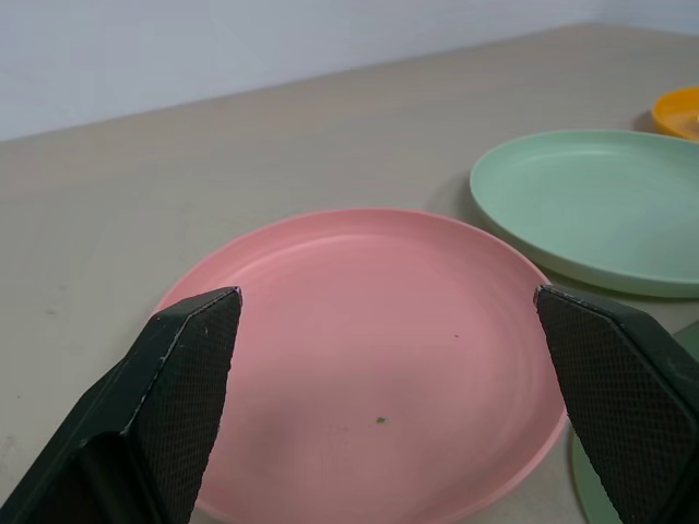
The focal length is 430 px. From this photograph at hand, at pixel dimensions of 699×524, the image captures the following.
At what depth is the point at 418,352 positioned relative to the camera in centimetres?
20.3

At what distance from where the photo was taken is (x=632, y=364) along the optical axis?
68mm

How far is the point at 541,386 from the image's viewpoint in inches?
6.88

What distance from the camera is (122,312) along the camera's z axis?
0.247 m

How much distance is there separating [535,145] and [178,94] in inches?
17.57

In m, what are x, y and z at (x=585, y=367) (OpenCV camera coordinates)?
(0.045, 0.020, 0.081)

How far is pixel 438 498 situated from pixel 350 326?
9.2 centimetres

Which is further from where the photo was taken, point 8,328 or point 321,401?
point 8,328

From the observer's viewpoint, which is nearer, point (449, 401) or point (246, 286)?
point (449, 401)

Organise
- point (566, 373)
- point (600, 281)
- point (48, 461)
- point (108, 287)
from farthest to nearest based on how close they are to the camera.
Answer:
point (108, 287)
point (600, 281)
point (566, 373)
point (48, 461)

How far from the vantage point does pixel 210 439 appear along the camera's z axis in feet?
0.267

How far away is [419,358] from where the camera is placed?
0.200 m

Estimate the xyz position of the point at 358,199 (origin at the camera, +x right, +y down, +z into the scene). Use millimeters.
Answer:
(7, -49, 327)

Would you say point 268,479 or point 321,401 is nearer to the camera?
point 268,479

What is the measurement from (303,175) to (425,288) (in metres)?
0.180

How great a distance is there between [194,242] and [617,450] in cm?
27.9

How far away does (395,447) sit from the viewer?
0.545 feet

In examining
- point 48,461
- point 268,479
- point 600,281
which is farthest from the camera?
point 600,281

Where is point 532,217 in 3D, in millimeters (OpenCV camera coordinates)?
(119, -30, 280)

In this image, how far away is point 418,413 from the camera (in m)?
0.177

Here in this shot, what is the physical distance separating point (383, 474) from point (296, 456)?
3.4cm

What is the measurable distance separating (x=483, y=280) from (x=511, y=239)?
0.034 metres

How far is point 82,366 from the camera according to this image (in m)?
0.216
